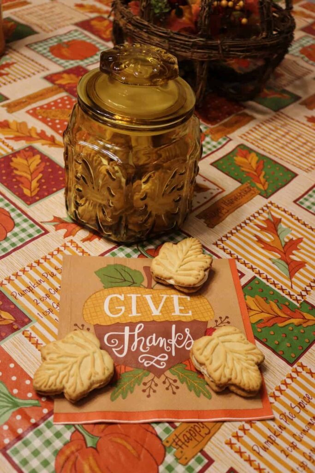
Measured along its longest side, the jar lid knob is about 6.5 centimeters.
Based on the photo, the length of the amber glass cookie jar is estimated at 16.6 centimeters.
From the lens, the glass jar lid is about 59.3 centimeters away.
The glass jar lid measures 9.5 centimeters across.
